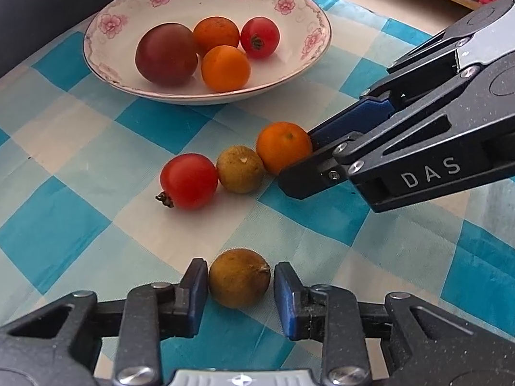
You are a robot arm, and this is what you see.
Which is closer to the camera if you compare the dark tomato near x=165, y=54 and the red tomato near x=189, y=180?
the red tomato
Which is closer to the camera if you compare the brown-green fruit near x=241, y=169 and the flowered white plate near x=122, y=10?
the brown-green fruit
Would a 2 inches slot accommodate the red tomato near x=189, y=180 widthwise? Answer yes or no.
yes
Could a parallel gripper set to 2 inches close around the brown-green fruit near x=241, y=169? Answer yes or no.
yes
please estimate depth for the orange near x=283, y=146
about 7.3 inches
